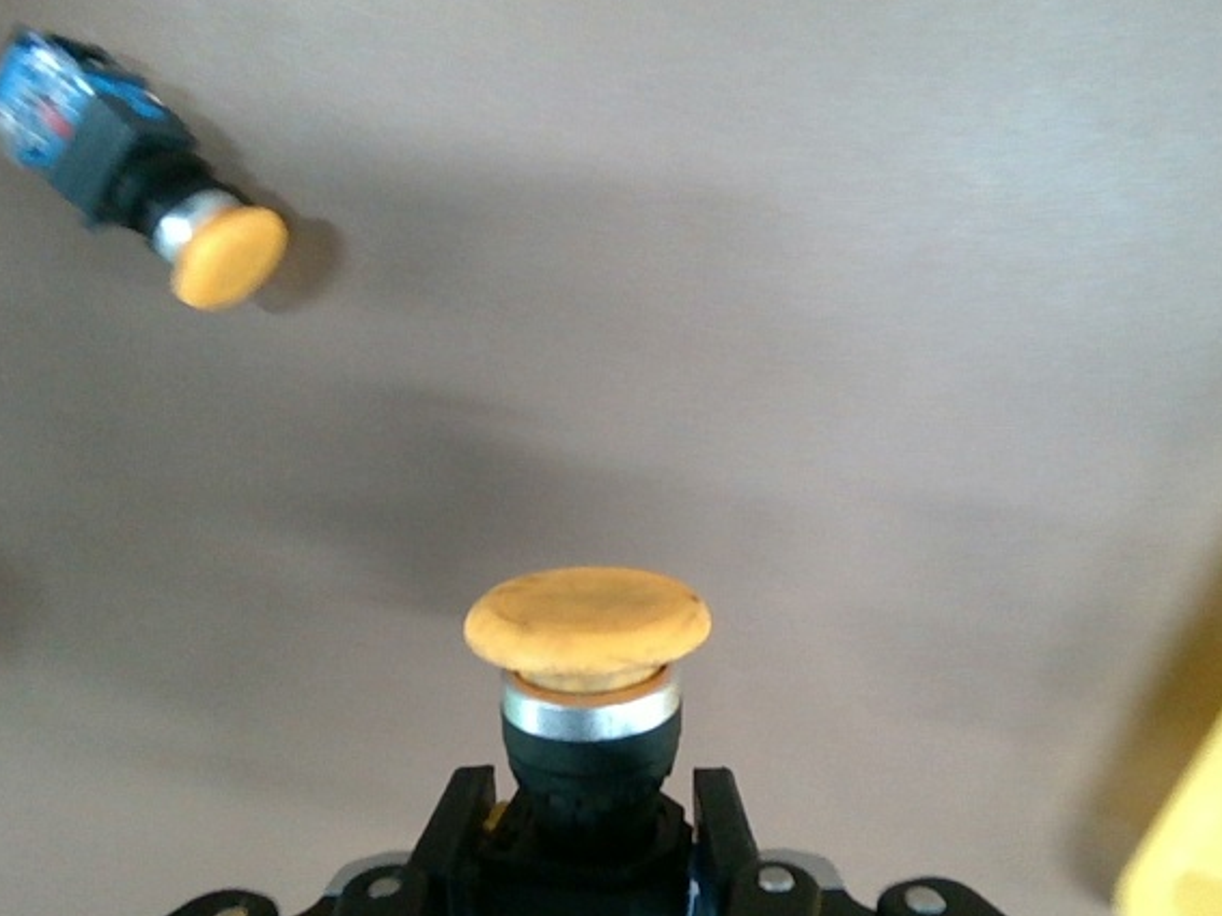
If the robot grabbed at the view's centre and missed the yellow button near 235,253, which way should the next attempt move, left or right?
left
If the yellow button near 235,253 is the target, which direction of camera turn would worsen the aim, right or left?
right
